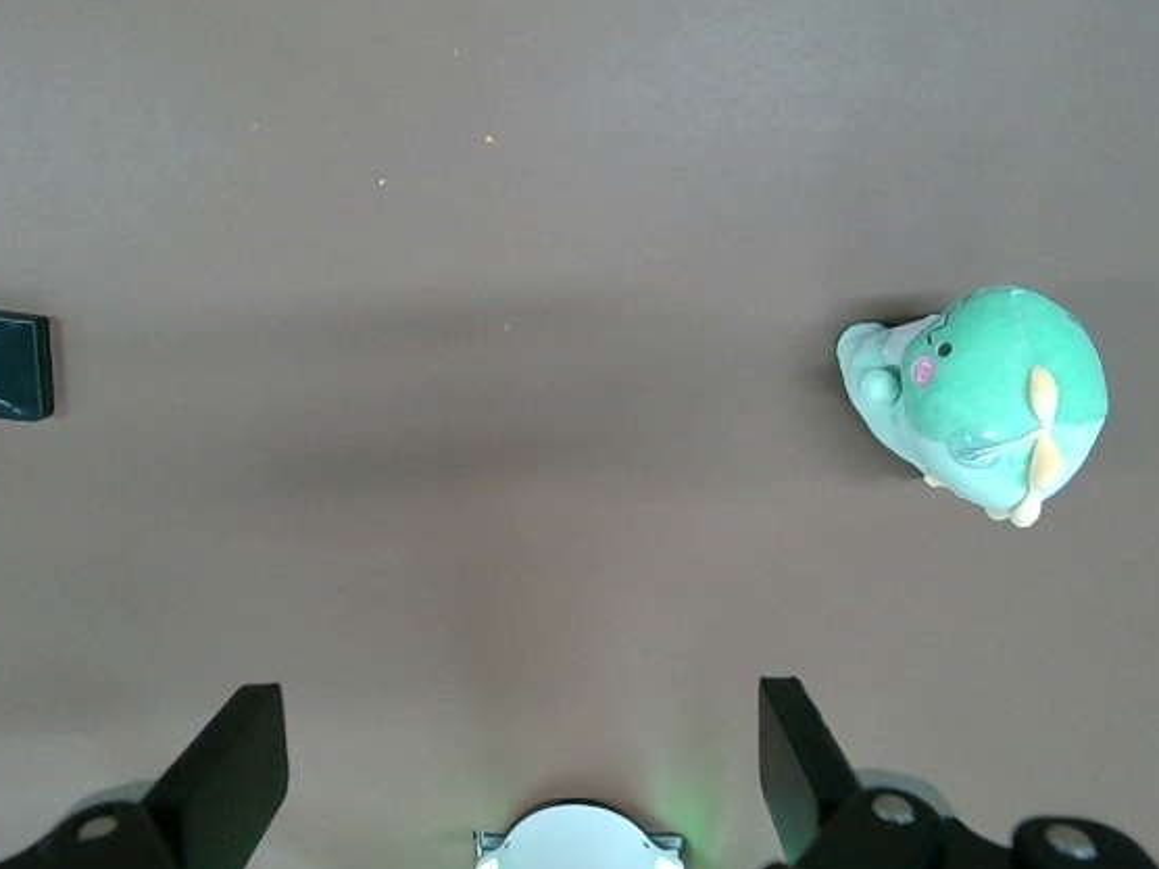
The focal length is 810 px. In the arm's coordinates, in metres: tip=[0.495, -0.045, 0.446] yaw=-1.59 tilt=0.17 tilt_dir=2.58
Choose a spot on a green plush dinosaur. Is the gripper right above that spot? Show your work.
Green plush dinosaur: pixel (991, 401)
Where the gripper would land: (608, 325)
Error right in the picture ≈ 0.205 m
Error up in the picture ≈ -0.011 m
Picture right, in the arm's axes = (cos(yaw), sin(yaw)) = (cos(-1.59), sin(-1.59)) = (-0.019, -1.000)
Picture up, in the arm's axes = (-sin(yaw), cos(yaw)) = (1.000, -0.019)
Move = error right · picture right + error up · picture up = 0.205 · (-0.019, -1.000) + (-0.011) · (1.000, -0.019) = (-0.015, -0.205) m
Target = tip + move = (0.495, -0.045) + (-0.015, -0.205) = (0.480, -0.250) m
Distance to move = √((-0.015)² + (-0.205)²) = 0.206 m
Lined up (within 0.02 m)? 0.206 ≥ 0.02, so no
